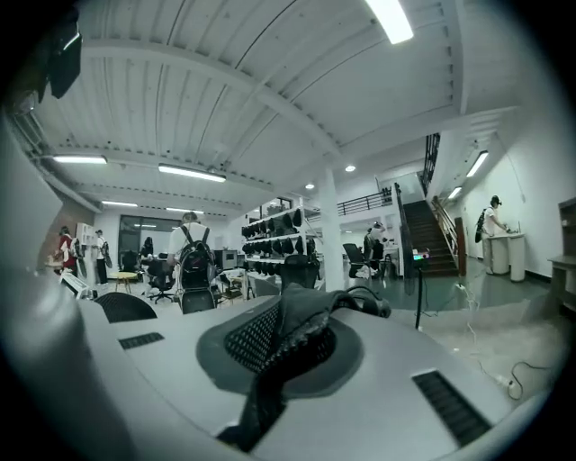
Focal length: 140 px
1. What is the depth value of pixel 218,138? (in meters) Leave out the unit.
1.75
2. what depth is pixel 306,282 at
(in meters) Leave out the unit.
1.67
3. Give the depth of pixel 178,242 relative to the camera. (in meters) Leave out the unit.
1.14
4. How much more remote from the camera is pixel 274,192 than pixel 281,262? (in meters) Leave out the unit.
1.08
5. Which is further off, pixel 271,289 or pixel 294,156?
pixel 294,156
